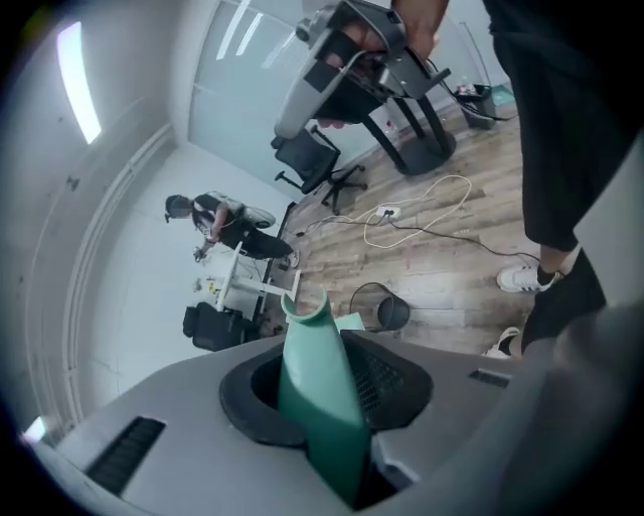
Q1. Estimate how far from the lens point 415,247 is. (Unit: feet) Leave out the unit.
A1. 2.7

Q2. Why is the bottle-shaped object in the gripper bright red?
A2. It isn't red; it's pale green.

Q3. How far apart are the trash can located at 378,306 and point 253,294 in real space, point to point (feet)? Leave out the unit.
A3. 7.0

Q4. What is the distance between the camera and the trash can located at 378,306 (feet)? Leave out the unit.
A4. 2.8

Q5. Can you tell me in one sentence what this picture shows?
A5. A wide-angle, tilted view of a room with a wood-look floor shows a pale green bottle-shaped object in a gripper, with people, office chairs and a handheld device in view.

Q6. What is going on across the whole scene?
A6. A gripper in the foreground is around a pale green, narrow-necked vessel, while someone nearby holds up a gray and black handheld device. Farther back, a person in a cap and dark clothes stands by a white table. The room has black office chairs, bins and cables spread over a wood-look floor.

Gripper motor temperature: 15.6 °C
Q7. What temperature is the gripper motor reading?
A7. 15.6 °C

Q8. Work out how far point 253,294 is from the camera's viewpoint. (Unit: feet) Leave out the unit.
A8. 7.7

